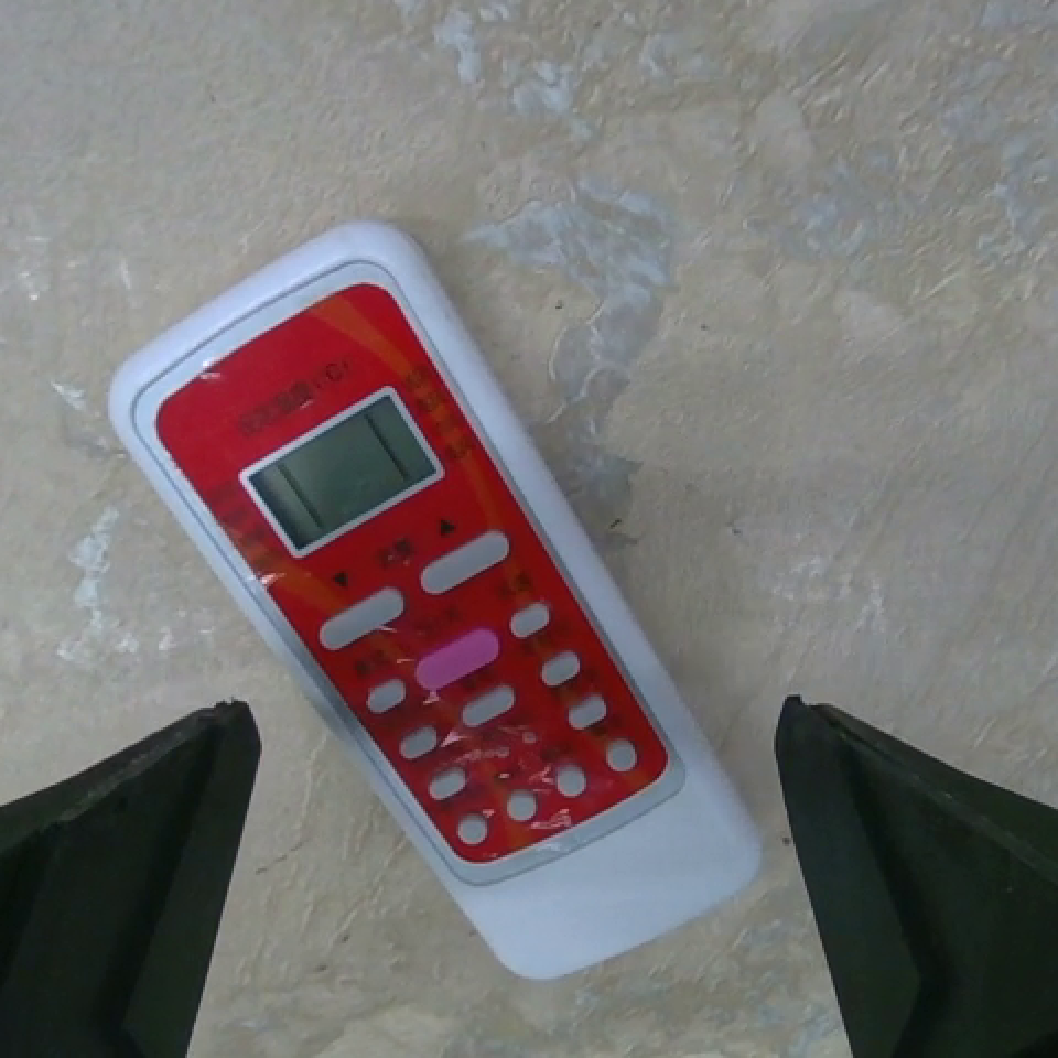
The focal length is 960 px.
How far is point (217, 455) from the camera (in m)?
0.144
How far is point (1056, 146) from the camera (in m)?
0.148
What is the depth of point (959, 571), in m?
0.170
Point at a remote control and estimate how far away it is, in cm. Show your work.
Pixel: (437, 598)
Opposite edges: (235, 287), (630, 948)
Size in the image = √((630 − 235)² + (948 − 287)²) = 770 px
True size ≈ 13.2 cm
Distance from the camera = focal length × true size ÷ size in the image = 960 × 13.2 ÷ 770 = 16.5 cm
